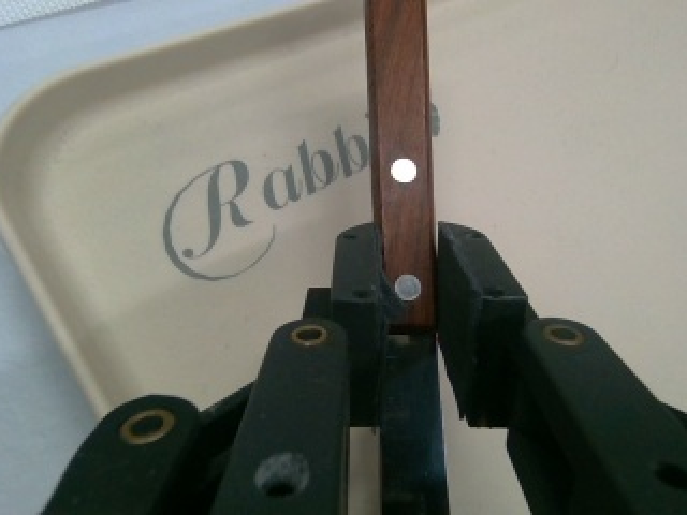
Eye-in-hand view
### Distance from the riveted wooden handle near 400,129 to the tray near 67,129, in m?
about 0.091 metres

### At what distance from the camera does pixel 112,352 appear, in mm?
about 108 millimetres

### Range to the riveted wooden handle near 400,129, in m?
about 0.097 metres

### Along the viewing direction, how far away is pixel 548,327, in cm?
about 7.4 centimetres

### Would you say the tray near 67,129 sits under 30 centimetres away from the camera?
yes

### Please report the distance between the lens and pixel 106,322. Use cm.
about 11.1 centimetres

